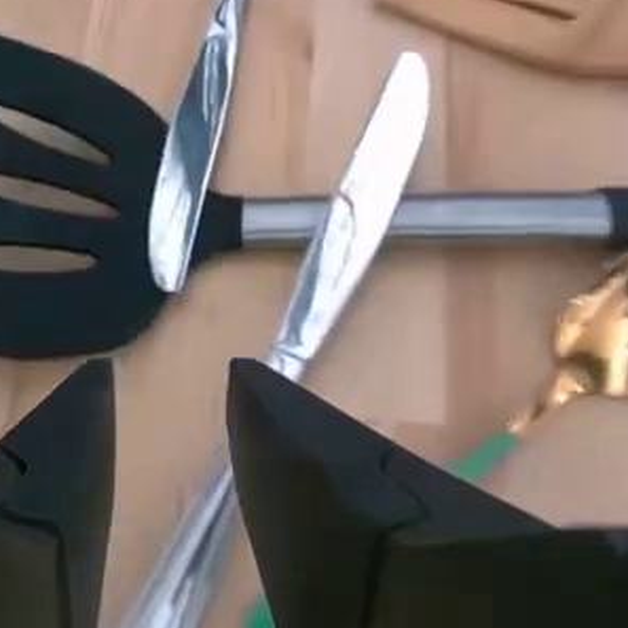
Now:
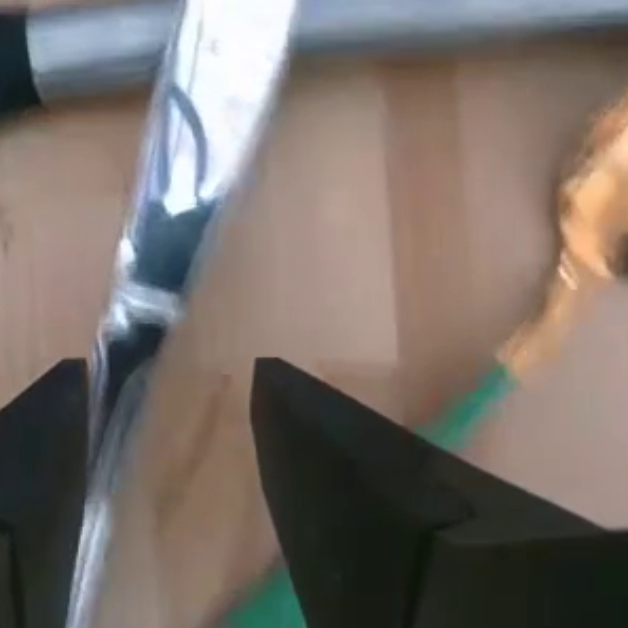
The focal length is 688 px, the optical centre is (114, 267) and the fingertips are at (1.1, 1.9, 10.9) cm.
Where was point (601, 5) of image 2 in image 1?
[573, 229]
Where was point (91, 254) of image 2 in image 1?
[259, 335]
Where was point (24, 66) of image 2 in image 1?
[237, 227]
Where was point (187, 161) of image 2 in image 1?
[321, 283]
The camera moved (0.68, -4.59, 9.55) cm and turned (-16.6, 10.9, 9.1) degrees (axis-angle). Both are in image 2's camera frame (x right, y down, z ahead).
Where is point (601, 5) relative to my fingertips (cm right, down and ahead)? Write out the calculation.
Match in image 1: (573, 229)
Lens distortion: small
With the camera's turn undone = (573, 229) rotated by (16.6, -10.9, -9.1) degrees = (401, -27)
Shift in x = 401 − 601 = -200 px
Pixels from centre = 401 − 114 = 287 px
Depth = (focal length × move right − pixels from centre × move ahead) ÷ shift = (688 × 0.68 − 287 × 9.55) ÷ (-200) = (467.84 − 2740.85) ÷ (-200) = -2273.01 ÷ (-200) = 11.4 cm
Right of the camera = (x − centre x) × depth ÷ focal length = (601 − 114) × 11.4 ÷ 688 = 8.1 cm
Down from the camera = (y − centre y) × depth ÷ focal length = (5 − 267) × 11.4 ÷ 688 = -4.3 cm
From the fingertips = (right, down, depth) − fingertips = (8.1, -4.3, 11.4) − (1.1, 1.9, 10.9) = (7.0, -6.2, 0.5) cm
Between the fingers? no
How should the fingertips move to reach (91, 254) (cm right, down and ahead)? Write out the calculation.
Match in image 1: (259, 335)
Lens distortion: small
With the camera's turn undone = (259, 335) rotated by (16.6, -10.9, -9.1) degrees = (120, 121)
Shift in y = 121 − 254 = -133 px
Pixels from centre = 121 − 267 = -146 px
Depth = (focal length × move down − pixels from centre × move ahead) ÷ shift = (688 × (-4.59) − (-146) × 9.55) ÷ (-133) = (-3157.92 − (-1394.3)) ÷ (-133) = -1763.62 ÷ (-133) = 13.3 cm
Right of the camera = (x − centre x) × depth ÷ focal length = (91 − 114) × 13.3 ÷ 688 = -0.4 cm
Down from the camera = (y − centre y) × depth ÷ focal length = (254 − 267) × 13.3 ÷ 688 = -0.3 cm
From the fingertips = (right, down, depth) − fingertips = (-0.4, -0.3, 13.3) − (1.1, 1.9, 10.9) = (-1.5, -2.2, 2.4) cm
Between the fingers? no
